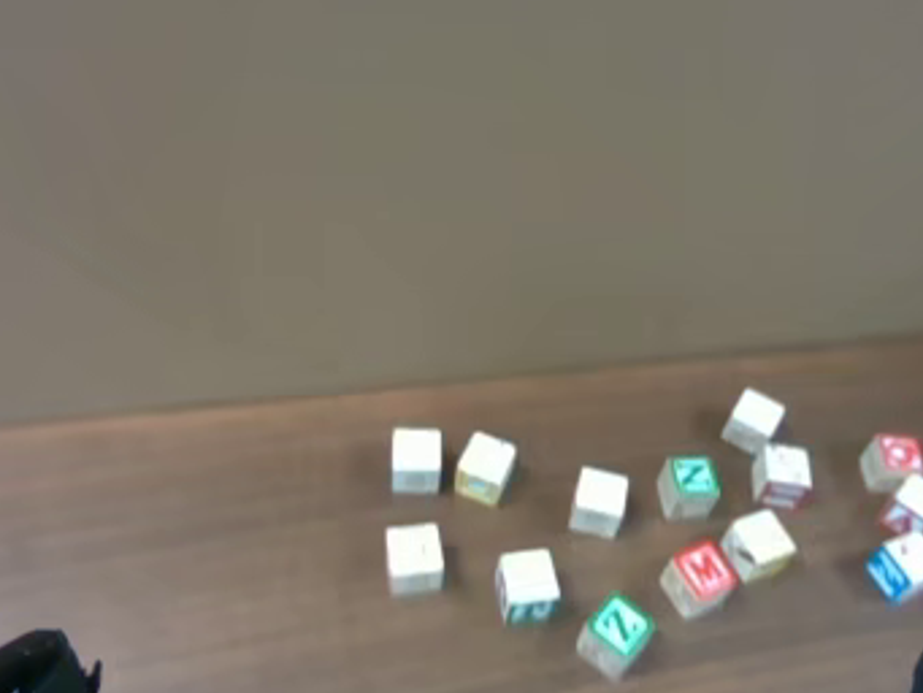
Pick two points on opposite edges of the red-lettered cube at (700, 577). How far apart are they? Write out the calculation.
Actual size ≈ 4.1 cm
Edges: (669, 598), (725, 561)
Size in the image = sqrt((725 - 669)^2 + (598 - 561)^2) = 67 px
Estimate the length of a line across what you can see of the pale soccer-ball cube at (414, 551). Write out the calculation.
Actual size ≈ 4.0 cm
Edges: (412, 527), (418, 594)
Size in the image = sqrt((418 - 412)^2 + (594 - 527)^2) = 67 px
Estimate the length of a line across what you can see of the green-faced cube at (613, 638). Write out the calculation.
Actual size ≈ 4.2 cm
Edges: (591, 665), (638, 609)
Size in the image = sqrt((638 - 591)^2 + (665 - 609)^2) = 73 px
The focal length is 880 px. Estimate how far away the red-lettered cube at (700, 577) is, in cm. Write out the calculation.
Depth = focal length * actual size / size in the image = 880 * 4.1 / 67 = 53.9 cm
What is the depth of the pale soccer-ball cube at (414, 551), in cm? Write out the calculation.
Depth = focal length * actual size / size in the image = 880 * 4.0 / 67 = 52.5 cm
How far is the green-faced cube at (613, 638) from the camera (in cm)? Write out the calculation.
Depth = focal length * actual size / size in the image = 880 * 4.2 / 73 = 50.6 cm
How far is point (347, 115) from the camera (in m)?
0.456
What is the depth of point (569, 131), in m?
0.497
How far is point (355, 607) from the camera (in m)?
0.514
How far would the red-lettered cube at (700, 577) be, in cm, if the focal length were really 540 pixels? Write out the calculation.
Depth = focal length * actual size / size in the image = 540 * 4.1 / 67 = 33.0 cm
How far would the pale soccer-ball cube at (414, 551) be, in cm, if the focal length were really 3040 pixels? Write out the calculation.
Depth = focal length * actual size / size in the image = 3040 * 4.0 / 67 = 181.5 cm
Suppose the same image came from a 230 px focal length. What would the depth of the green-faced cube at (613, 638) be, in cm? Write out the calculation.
Depth = focal length * actual size / size in the image = 230 * 4.2 / 73 = 13.2 cm
